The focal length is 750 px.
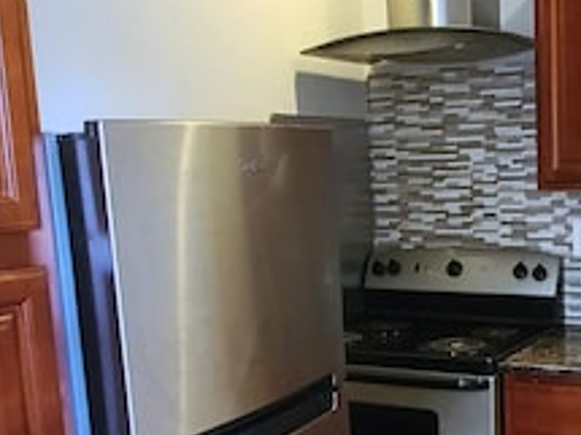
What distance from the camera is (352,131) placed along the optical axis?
2815mm

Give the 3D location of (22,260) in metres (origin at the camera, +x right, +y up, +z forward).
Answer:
(-0.41, -0.07, 1.18)

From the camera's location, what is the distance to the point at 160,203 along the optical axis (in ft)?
4.53

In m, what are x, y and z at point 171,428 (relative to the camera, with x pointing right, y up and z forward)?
(-0.22, -0.39, 1.40)

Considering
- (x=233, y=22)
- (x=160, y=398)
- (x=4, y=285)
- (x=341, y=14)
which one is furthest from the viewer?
(x=341, y=14)

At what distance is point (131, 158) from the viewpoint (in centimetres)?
133

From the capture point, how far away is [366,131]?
2892mm

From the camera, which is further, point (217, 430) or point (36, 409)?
point (217, 430)

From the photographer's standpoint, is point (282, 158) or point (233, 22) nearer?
point (282, 158)

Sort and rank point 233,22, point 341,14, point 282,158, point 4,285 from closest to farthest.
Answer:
point 4,285 → point 282,158 → point 233,22 → point 341,14

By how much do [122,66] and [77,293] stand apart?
67 centimetres

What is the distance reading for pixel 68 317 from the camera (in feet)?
4.36

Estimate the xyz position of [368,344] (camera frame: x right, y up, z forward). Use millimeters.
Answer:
(255, -408, 2419)

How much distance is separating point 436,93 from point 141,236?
5.55ft

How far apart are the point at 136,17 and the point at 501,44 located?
1168 millimetres

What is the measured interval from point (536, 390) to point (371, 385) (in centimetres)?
49

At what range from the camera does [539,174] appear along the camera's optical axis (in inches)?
91.1

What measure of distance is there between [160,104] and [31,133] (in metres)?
0.77

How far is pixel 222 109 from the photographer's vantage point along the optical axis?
7.09ft

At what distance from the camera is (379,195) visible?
2.93 metres

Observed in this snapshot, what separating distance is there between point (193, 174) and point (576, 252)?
1648 millimetres

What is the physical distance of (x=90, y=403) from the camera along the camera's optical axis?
4.43 ft

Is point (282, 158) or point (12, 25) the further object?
point (282, 158)
